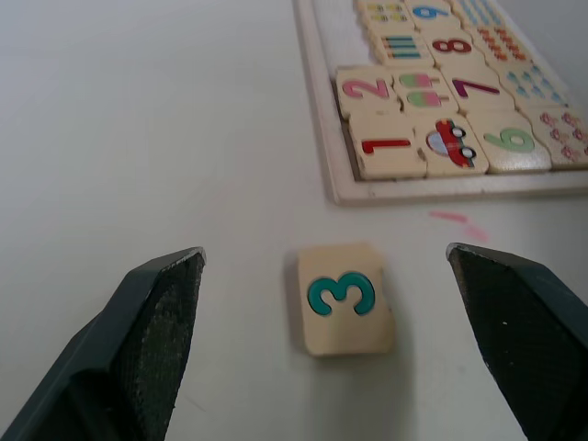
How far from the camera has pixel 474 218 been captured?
13.6 centimetres

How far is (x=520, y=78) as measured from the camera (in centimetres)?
18.0

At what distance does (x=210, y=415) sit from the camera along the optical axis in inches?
3.73

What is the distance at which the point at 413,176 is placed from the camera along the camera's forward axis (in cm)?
14.2

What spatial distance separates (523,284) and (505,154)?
9.7 centimetres

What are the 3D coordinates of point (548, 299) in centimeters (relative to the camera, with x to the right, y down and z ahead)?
(4.6, 1.4, 6.5)

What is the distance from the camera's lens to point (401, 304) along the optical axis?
0.377 feet

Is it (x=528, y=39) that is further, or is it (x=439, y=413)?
(x=528, y=39)

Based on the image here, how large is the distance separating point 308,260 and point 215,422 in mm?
54

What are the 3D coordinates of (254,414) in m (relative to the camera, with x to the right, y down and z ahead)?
(-0.011, 0.052, 0.096)

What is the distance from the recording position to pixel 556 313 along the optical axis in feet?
0.20

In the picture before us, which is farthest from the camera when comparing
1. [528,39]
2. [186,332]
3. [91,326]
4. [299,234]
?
[528,39]

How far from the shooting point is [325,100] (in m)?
0.17

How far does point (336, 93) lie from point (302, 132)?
0.03 metres

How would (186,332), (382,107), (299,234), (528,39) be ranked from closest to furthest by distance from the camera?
1. (186,332)
2. (299,234)
3. (382,107)
4. (528,39)

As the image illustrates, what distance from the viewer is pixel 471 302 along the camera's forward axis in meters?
0.09

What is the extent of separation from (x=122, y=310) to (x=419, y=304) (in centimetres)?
8.8

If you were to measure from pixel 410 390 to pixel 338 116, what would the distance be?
0.12 metres

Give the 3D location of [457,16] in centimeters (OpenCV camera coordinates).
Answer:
(9.8, -12.2, 21.5)

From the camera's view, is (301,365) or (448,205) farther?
(448,205)

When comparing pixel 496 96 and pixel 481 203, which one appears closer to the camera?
pixel 481 203

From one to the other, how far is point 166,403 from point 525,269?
3.05 inches

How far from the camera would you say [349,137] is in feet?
0.51
